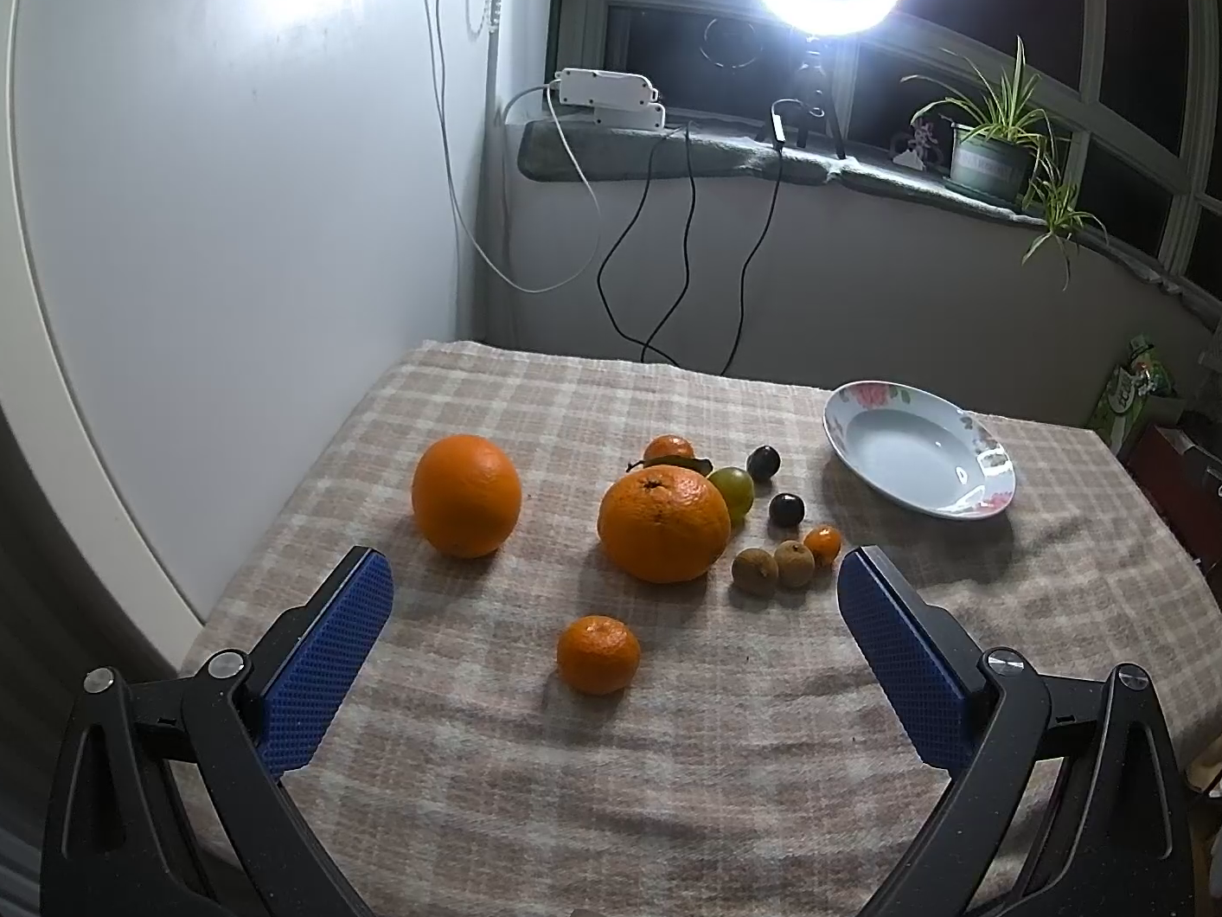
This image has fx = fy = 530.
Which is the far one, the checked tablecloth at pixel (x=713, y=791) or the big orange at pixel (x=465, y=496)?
The big orange

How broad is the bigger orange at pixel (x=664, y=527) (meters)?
0.075 m

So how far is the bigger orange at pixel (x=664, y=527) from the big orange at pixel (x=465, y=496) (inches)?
4.3 in

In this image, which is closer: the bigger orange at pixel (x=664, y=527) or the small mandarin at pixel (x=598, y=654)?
The small mandarin

